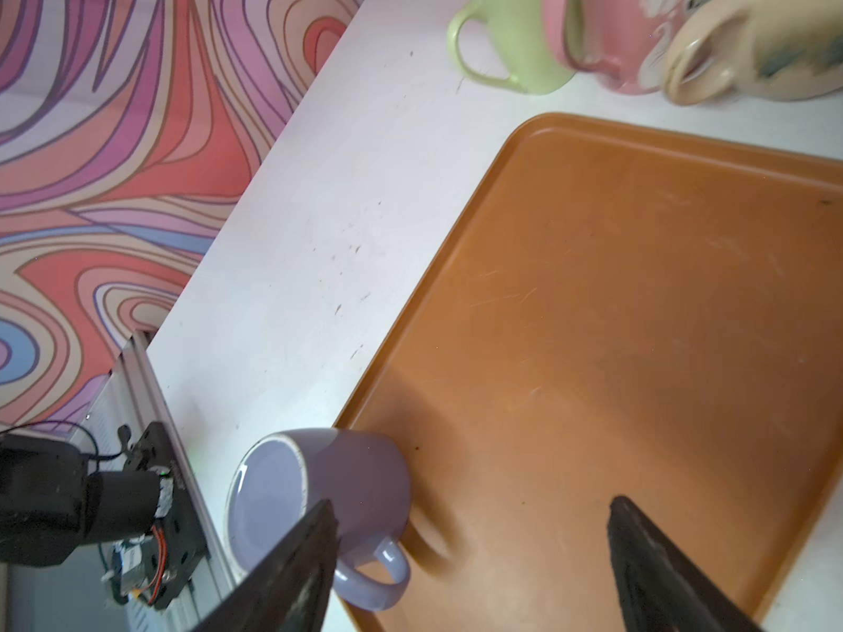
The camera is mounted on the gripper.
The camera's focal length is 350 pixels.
> If you crop this photo from the top edge downward, is the pink mug at x=631, y=29 the last of the two to be cut away, compared with the handle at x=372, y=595?
no
> Sweeping the beige mug at x=786, y=49 away from the handle means moving it which way in the image, left or right?
right
> To reach the beige mug at x=786, y=49 starting at the handle, which would be the wrong way to move in the image, left or right?
left
> If this photo is mirrored horizontally, which side of the pale green ceramic mug at x=502, y=22 will the pink mug at x=631, y=29 be on, right or left?
left
> Trimming the image from the bottom edge upward, which of the pink mug at x=631, y=29 or the handle stays visible longer?
the pink mug
